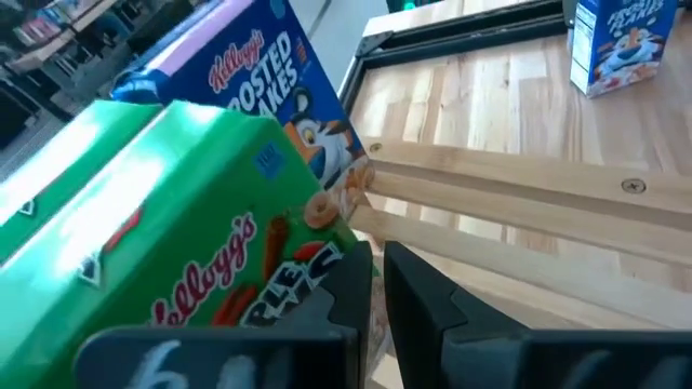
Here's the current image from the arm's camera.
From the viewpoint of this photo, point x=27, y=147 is 123.6 inches away.
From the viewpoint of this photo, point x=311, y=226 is 3.4 inches away.
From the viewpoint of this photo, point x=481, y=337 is 1.9 inches away.
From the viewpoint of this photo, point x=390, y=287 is 3.6 inches away.
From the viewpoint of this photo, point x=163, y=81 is 4.4 inches away.
